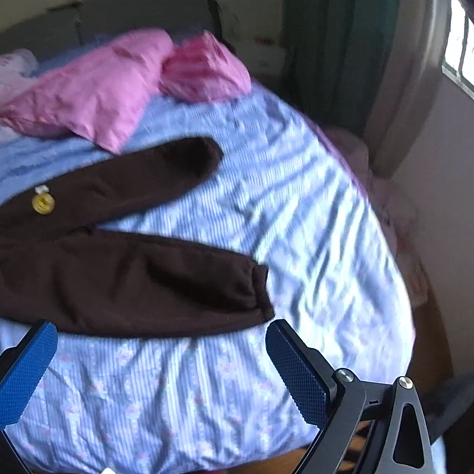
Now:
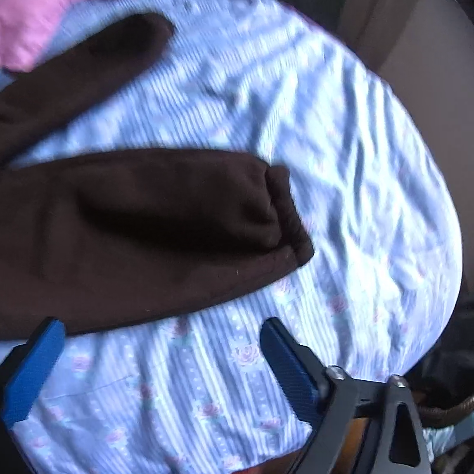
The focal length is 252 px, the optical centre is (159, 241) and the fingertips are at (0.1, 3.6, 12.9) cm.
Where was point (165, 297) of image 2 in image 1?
[186, 324]
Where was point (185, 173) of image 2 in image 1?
[210, 261]
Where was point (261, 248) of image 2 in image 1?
[243, 308]
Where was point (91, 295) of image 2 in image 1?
[144, 316]
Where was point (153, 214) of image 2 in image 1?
[188, 279]
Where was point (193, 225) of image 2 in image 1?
[209, 289]
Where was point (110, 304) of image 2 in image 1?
[154, 323]
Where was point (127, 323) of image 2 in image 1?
[161, 336]
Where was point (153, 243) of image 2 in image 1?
[184, 295]
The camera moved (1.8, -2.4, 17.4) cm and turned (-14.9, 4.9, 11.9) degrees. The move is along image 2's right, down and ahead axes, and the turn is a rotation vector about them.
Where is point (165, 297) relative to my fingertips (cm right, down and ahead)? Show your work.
Same point in image 1: (186, 324)
Lens distortion: too large to triangulate
Depth by eye ≈ 19.6 cm
Right of the camera = (x − centre x) × depth / focal length = (165 − 159) × 19.6 / 252 = 0.5 cm
Down from the camera = (y − centre y) × depth / focal length = (297 − 241) × 19.6 / 252 = 4.4 cm
From the fingertips = (right, down, depth) − fingertips = (0.5, 4.4, 19.6) − (0.1, 3.6, 12.9) = (0.4, 0.8, 6.7) cm
Is that point where the fingertips would close? no
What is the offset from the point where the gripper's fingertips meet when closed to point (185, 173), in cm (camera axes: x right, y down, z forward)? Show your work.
Same point in image 1: (210, 261)
Lens distortion: too large to triangulate
Depth by eye ≈ 19.2 cm
Right of the camera = (x − centre x) × depth / focal length = (185 − 159) × 19.2 / 252 = 2.0 cm
Down from the camera = (y − centre y) × depth / focal length = (173 − 241) × 19.2 / 252 = -5.2 cm
From the fingertips = (right, down, depth) − fingertips = (2.0, -5.2, 19.2) − (0.1, 3.6, 12.9) = (1.9, -8.8, 6.3) cm
Is that point where the fingertips would close? no
